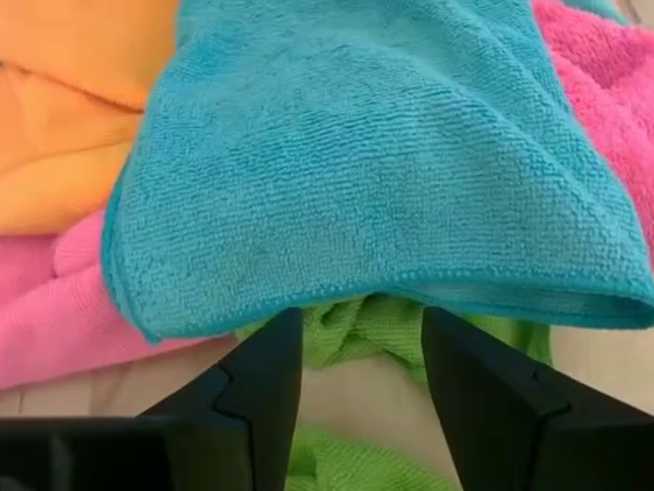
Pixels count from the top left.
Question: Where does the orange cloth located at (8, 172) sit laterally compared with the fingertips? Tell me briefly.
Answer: It comes to 151 mm to the left.

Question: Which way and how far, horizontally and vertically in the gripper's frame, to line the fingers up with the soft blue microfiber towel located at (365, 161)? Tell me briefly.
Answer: Move 2 mm to the right and 32 mm up.

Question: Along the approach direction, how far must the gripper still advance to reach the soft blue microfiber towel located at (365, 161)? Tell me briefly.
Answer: That'd be 46 mm.

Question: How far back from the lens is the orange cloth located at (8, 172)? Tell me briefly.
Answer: Roughly 193 mm from the viewpoint.

